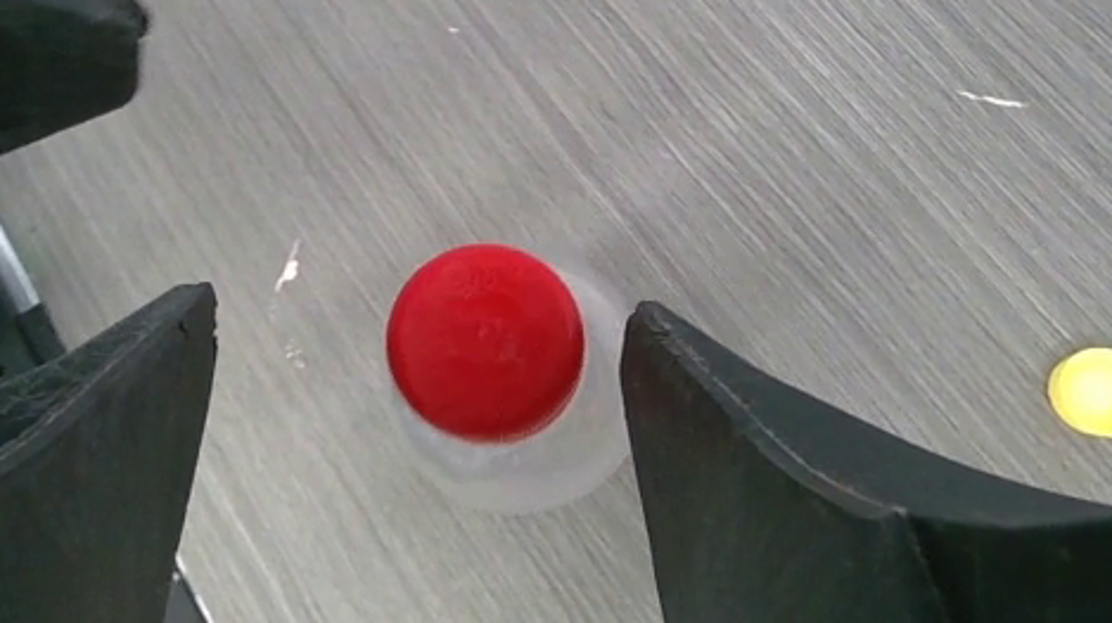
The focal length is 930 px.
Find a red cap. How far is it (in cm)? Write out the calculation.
Position in the image: (487, 330)
Opposite edges: (387, 343), (584, 343)
Apparent size = 584 - 387 = 197 px
Real size ≈ 3.1 cm
Distance = focal length · real size / apparent size = 930 · 3.1 / 197 = 14.6 cm
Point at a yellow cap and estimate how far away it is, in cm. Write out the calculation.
Position in the image: (1103, 396)
Opposite edges: (1102, 349), (1102, 437)
Apparent size = 437 - 349 = 88 px
Real size ≈ 3.1 cm
Distance = focal length · real size / apparent size = 930 · 3.1 / 88 = 32.8 cm
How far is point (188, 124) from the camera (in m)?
0.416
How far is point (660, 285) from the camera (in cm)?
36.8
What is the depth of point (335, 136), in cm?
40.4
